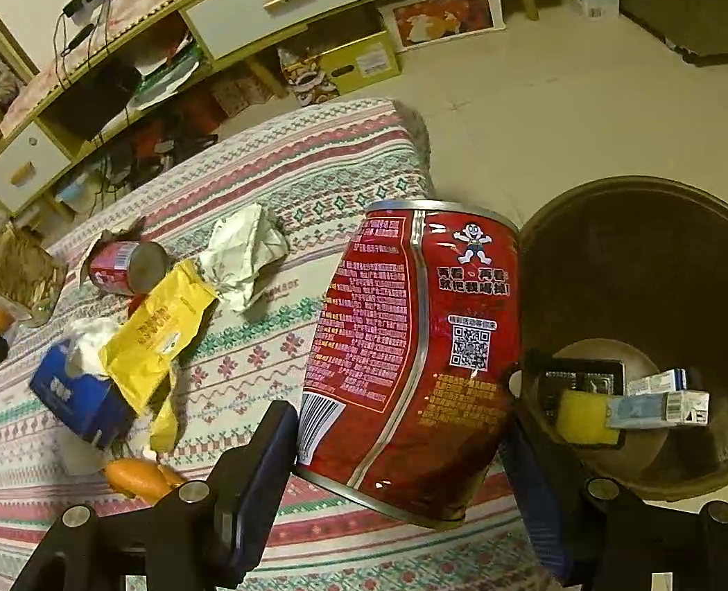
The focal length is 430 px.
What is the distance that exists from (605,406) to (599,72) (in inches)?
30.61

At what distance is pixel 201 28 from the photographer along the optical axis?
829 millimetres

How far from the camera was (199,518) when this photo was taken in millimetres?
69

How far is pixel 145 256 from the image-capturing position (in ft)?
1.137

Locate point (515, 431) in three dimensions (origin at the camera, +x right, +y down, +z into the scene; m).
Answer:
(0.037, 0.034, 0.097)

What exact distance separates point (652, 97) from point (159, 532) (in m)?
1.024

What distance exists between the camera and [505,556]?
0.185 m

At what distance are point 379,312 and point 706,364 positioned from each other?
440mm

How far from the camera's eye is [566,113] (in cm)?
73.8

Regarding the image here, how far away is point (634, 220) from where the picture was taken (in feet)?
1.044

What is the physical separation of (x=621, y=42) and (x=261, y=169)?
1.015 meters

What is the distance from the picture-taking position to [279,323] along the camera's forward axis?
30.1 centimetres

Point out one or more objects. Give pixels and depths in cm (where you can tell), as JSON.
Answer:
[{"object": "glass jar", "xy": [22, 270]}, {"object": "dented red can", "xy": [414, 353], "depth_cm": 9.8}, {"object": "orange peel", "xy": [140, 478], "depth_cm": 25.0}, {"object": "yellow wrapper", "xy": [161, 332], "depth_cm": 31.4}, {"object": "yellow sponge", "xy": [584, 416], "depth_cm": 44.5}]

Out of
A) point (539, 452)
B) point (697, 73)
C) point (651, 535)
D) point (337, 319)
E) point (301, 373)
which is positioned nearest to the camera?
point (651, 535)

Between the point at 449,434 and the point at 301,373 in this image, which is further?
the point at 301,373

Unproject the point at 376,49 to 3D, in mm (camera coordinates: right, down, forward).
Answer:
(19, -591, 904)

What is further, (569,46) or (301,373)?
(569,46)

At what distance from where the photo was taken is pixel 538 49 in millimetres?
877
